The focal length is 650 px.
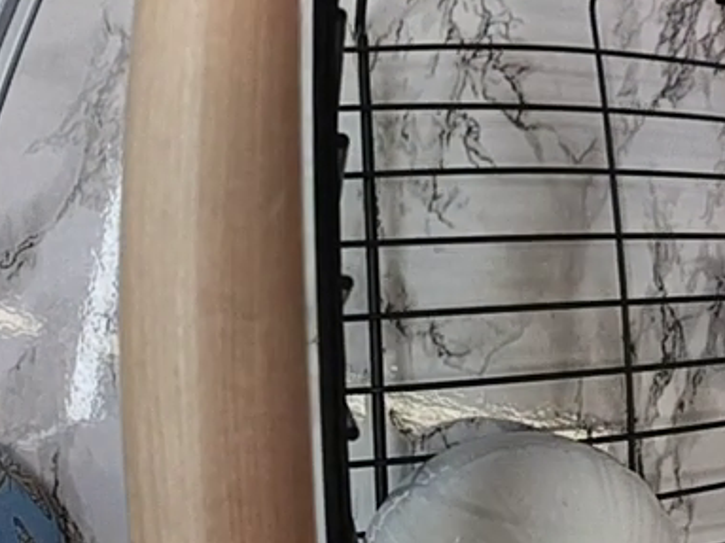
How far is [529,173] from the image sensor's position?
26.7cm

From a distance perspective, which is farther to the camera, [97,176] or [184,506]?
[97,176]

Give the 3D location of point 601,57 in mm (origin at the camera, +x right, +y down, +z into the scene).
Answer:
(110, -99, 278)

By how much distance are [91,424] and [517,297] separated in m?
0.18

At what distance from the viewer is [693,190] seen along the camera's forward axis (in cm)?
27.2

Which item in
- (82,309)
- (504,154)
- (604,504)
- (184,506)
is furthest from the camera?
(504,154)

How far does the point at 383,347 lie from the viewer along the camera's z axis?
0.25 meters

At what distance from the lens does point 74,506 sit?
0.24m

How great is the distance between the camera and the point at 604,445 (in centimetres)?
25.4

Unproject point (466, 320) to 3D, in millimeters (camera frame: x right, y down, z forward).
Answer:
(41, 20, 257)

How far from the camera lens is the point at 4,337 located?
24.3 cm

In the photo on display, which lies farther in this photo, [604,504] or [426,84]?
[426,84]

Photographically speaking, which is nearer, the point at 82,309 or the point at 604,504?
the point at 604,504

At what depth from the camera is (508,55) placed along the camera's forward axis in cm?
27.4

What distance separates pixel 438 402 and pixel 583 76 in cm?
15.8

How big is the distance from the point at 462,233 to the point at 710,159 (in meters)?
0.13

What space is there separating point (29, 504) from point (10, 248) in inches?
4.16

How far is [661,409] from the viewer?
25.8cm

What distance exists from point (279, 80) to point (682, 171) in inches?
10.38

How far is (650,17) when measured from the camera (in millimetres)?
283

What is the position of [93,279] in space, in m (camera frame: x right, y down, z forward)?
(-0.109, 0.003, 0.249)

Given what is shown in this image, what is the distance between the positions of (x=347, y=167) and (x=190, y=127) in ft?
0.68

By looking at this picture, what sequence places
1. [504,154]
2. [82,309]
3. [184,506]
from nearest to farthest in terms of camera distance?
[184,506] < [82,309] < [504,154]
